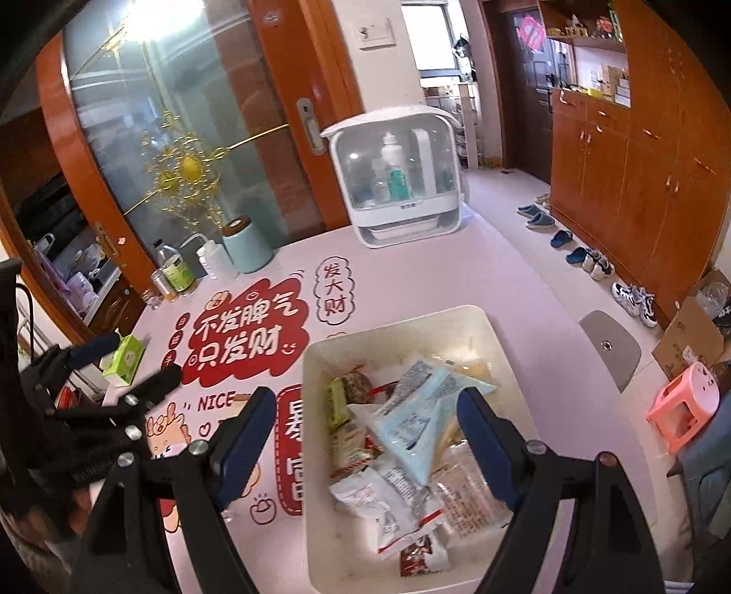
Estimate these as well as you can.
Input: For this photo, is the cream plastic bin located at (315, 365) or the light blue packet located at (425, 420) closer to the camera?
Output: the light blue packet
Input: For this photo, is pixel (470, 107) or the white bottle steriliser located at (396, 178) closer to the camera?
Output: the white bottle steriliser located at (396, 178)
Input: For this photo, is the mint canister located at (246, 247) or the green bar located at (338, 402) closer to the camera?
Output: the green bar
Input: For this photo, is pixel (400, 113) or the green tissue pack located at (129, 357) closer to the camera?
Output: pixel (400, 113)
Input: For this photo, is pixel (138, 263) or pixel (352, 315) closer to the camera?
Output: pixel (352, 315)
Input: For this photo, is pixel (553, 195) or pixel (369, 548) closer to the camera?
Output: pixel (369, 548)
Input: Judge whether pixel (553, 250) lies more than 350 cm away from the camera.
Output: no
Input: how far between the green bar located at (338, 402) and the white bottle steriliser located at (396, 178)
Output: 46.0 cm
